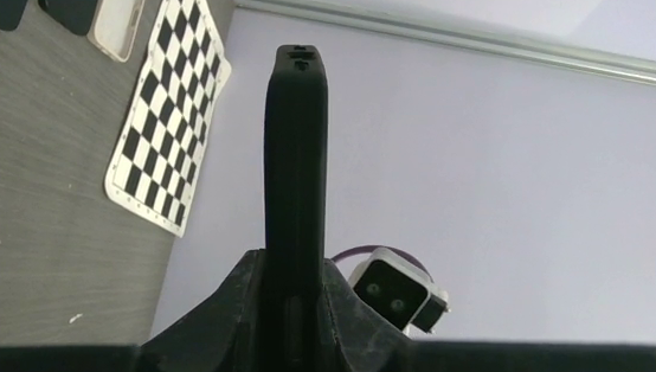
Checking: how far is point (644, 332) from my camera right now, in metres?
0.870 m
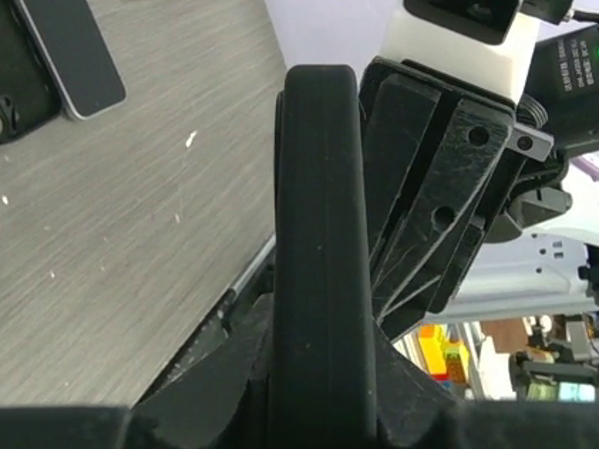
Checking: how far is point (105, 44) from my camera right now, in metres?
0.517 m
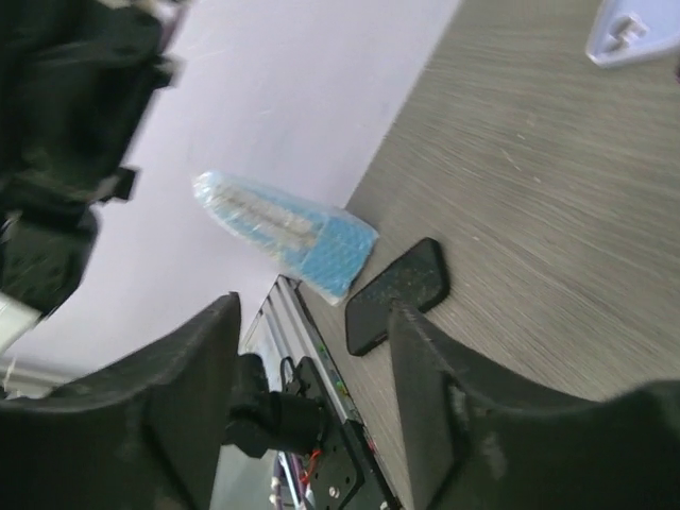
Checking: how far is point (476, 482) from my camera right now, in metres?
0.068 m
